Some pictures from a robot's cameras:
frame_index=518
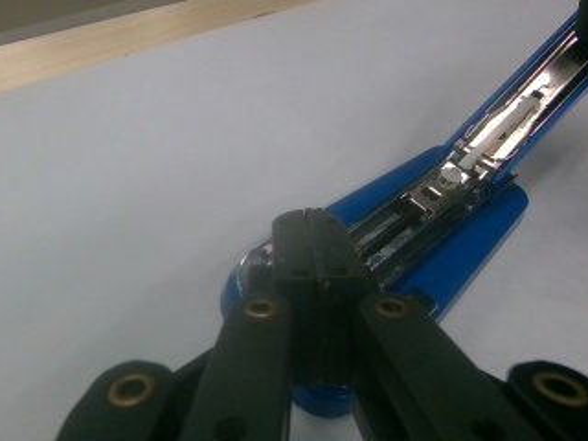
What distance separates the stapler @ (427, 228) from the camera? approx. 0.135m
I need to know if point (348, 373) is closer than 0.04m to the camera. no
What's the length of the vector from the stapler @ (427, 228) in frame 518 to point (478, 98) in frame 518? approx. 0.152m
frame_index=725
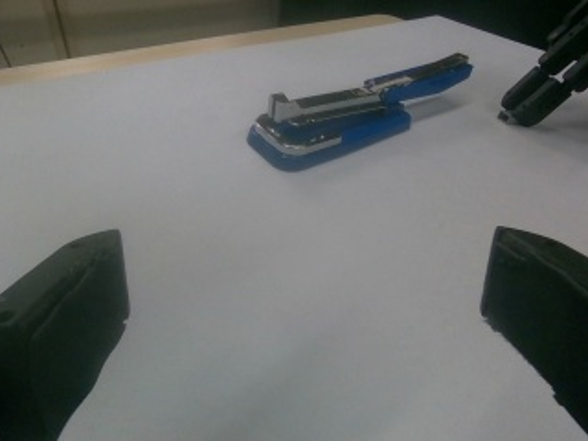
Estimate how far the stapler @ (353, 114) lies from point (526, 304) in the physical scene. approx. 0.239m
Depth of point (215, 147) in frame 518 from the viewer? approx. 0.189m
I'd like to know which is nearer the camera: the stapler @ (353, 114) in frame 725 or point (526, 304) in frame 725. point (526, 304) in frame 725
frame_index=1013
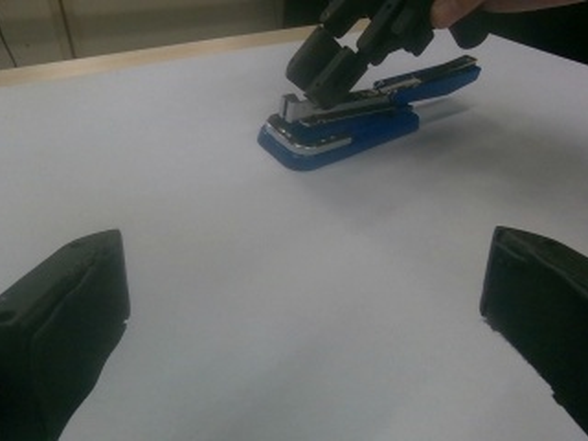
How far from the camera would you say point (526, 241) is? approx. 0.086m
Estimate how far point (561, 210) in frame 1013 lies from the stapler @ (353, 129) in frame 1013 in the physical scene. approx. 0.148m
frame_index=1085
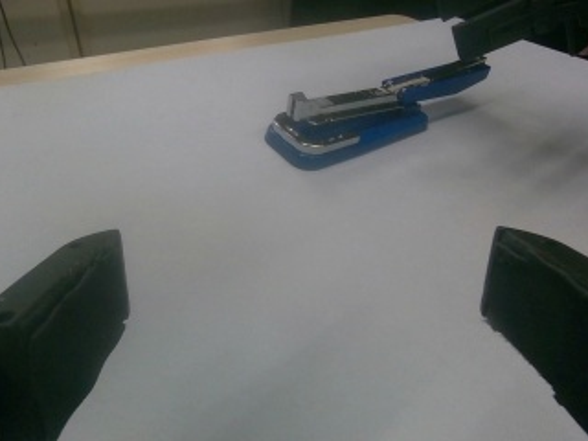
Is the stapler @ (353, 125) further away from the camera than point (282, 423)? yes
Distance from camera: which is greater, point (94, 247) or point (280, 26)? point (280, 26)
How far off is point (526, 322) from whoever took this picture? approx. 0.083m
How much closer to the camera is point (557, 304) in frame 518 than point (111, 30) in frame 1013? 1.189m
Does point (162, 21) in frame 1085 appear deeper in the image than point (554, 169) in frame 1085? yes
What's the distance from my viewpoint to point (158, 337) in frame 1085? approx. 0.170m
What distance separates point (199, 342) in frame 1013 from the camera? approx. 0.172m
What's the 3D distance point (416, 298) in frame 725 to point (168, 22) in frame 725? approx. 1.571m
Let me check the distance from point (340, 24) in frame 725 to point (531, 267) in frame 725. approx. 0.613m
